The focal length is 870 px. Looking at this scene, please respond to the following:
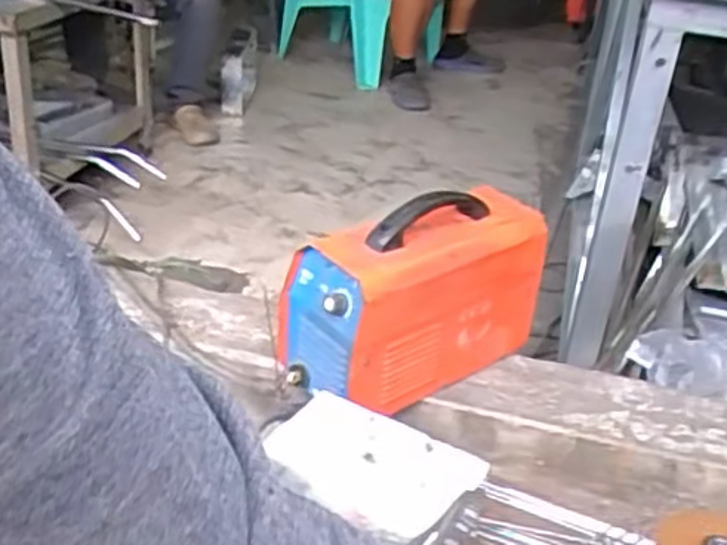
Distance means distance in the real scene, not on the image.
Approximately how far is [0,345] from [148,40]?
273.6cm

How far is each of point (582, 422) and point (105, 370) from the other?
0.995 meters

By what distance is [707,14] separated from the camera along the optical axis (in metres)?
1.149

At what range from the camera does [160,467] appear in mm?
181

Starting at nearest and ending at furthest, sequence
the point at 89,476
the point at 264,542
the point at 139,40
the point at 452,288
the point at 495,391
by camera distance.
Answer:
the point at 89,476 < the point at 264,542 < the point at 452,288 < the point at 495,391 < the point at 139,40

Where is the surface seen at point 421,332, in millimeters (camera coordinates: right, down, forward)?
(69, 71, 1031)

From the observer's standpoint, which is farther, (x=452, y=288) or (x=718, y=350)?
(x=718, y=350)

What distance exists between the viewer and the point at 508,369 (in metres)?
1.179

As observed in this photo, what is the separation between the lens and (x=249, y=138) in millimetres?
2808

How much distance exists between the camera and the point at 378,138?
2.872 m

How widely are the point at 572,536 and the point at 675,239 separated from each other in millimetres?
1033

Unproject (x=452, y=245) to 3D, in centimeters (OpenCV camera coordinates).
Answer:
(11.0, -3.4, 106.9)

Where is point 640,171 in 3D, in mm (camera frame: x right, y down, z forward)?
(411, -151, 1285)

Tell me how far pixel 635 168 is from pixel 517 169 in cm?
161.9

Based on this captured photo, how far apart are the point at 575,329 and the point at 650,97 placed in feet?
1.398

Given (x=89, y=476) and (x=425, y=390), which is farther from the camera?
(x=425, y=390)

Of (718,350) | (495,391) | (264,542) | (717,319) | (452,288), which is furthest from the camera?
(717,319)

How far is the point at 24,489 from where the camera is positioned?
16.2 centimetres

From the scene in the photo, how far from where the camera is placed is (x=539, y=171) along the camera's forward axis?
9.515 feet

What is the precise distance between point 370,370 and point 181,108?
193.7cm

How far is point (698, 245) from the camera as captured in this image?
1775mm

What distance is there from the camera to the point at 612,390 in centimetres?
115.9

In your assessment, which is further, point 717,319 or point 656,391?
point 717,319
